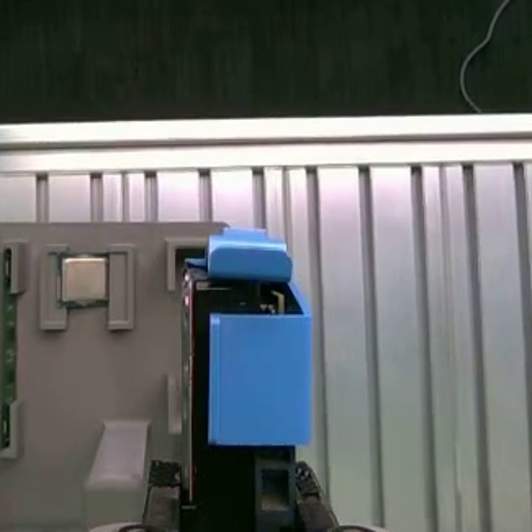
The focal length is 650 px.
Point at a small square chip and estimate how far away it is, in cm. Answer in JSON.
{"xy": [84, 277], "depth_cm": 45.2}
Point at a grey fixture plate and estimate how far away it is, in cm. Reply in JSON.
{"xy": [40, 385], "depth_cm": 45.6}
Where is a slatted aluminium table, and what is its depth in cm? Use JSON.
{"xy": [490, 351], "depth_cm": 47.7}
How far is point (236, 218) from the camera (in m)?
0.47
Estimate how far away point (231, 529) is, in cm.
12.8
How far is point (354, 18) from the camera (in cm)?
132.5
